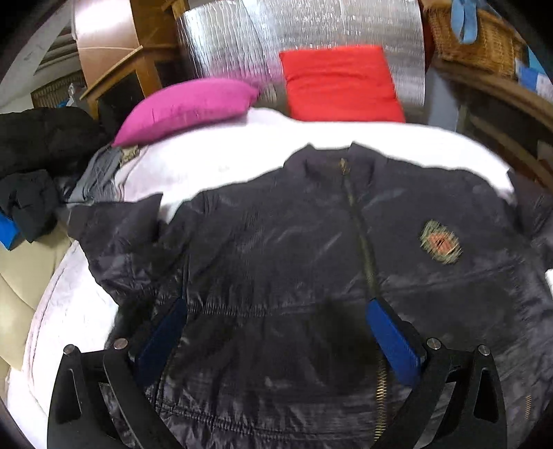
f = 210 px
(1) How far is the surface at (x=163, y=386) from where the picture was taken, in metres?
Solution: I'd estimate 0.125 metres.
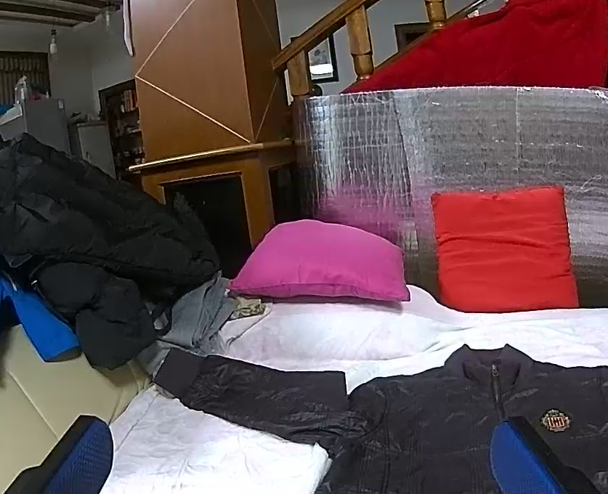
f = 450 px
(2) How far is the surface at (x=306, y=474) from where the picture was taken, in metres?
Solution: I'd estimate 0.562 metres.
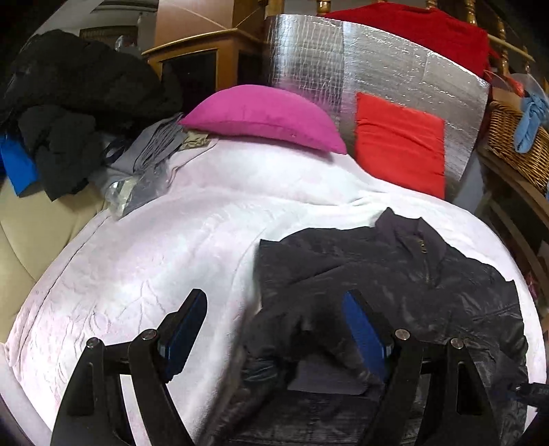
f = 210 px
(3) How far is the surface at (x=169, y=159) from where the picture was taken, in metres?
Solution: I'd estimate 0.463 metres.
